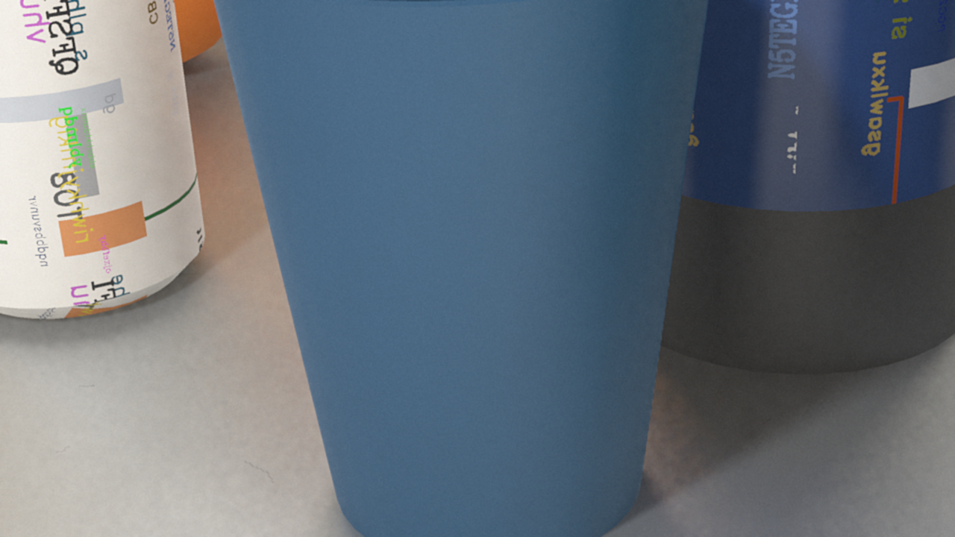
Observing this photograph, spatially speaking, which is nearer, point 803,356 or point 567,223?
point 567,223

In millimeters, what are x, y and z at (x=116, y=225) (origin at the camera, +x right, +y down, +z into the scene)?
(-88, -10, 394)

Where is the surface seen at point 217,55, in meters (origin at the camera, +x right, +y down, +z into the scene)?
(-0.094, -0.077, 0.588)

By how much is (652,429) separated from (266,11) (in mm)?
136

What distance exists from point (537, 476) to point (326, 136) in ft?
0.249

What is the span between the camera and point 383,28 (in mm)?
247

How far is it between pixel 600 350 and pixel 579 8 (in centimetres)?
6.7

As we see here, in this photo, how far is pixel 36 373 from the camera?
0.381 meters

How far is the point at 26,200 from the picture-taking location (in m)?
0.385

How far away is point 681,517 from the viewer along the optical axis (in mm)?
316

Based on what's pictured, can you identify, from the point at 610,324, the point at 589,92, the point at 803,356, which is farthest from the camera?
the point at 803,356

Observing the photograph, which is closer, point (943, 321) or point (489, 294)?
point (489, 294)

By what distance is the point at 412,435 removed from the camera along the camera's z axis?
290 millimetres

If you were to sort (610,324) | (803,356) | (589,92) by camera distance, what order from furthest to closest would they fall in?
(803,356), (610,324), (589,92)

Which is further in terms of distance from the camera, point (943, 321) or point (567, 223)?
point (943, 321)

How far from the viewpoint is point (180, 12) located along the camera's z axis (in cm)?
54.0

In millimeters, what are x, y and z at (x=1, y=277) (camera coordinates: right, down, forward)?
(-116, 2, 396)

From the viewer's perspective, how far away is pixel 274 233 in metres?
0.294

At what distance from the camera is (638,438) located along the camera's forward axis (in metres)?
0.310

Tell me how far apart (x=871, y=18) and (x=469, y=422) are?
4.71 inches

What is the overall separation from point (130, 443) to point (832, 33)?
171 millimetres

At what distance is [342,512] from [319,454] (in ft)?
0.078

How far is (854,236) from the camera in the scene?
0.349 meters
